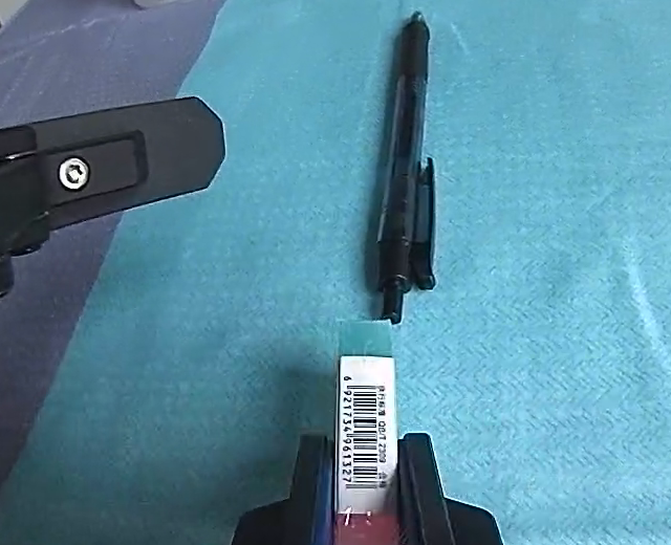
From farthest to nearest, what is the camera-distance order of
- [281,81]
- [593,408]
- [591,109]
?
1. [281,81]
2. [591,109]
3. [593,408]

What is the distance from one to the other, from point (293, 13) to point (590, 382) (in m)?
0.205

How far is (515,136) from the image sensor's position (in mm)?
192

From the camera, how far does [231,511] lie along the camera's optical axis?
139 millimetres

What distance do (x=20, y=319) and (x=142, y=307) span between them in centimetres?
4.8

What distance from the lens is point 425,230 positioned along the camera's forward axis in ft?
0.555

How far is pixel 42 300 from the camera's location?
0.644ft

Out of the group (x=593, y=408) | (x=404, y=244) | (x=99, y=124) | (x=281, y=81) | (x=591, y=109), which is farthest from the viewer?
(x=281, y=81)

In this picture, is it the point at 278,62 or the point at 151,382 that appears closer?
the point at 151,382

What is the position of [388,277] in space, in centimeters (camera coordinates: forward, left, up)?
(16.2, -1.3, -0.1)

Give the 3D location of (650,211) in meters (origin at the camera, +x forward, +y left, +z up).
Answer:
(0.163, -0.087, 0.017)

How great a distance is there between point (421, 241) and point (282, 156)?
2.58 inches

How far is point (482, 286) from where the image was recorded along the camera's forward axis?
0.528 ft

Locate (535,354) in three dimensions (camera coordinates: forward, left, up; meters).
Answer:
(0.146, -0.047, -0.019)

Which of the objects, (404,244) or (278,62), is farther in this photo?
(278,62)

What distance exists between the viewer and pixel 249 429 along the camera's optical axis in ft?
0.497

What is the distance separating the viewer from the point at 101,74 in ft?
0.909

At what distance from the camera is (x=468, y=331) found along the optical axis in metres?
0.154

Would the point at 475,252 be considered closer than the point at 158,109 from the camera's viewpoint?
No

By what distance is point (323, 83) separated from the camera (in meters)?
0.230

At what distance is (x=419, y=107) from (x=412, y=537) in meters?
0.145

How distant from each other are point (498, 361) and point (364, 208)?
0.208 ft

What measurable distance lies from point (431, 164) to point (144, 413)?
0.106 meters
